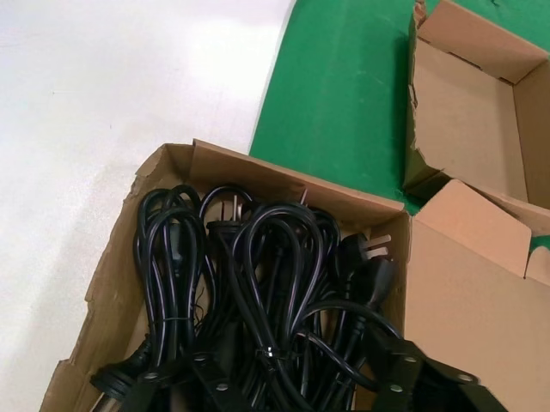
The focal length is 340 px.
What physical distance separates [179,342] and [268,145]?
19.1cm

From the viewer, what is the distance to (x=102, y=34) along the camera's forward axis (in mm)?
312

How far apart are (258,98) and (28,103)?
0.650ft

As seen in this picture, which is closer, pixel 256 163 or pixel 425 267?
pixel 256 163

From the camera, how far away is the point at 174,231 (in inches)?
9.36

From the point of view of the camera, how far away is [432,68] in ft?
1.43

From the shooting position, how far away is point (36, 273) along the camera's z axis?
23.4 centimetres

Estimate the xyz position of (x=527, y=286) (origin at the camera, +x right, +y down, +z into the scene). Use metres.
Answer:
(0.260, 0.081, 0.345)

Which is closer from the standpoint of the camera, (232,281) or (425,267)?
(232,281)

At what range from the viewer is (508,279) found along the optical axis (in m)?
0.33

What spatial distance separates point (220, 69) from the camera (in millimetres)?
340

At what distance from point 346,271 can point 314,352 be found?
0.07 m

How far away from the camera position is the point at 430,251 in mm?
278

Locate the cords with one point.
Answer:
(259, 284)

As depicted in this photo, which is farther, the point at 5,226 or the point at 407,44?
the point at 407,44

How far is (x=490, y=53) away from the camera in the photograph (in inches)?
17.54

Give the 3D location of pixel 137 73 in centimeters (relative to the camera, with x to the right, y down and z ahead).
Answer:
(-12.9, -12.5, 31.0)

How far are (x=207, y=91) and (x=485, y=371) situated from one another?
1.144 feet
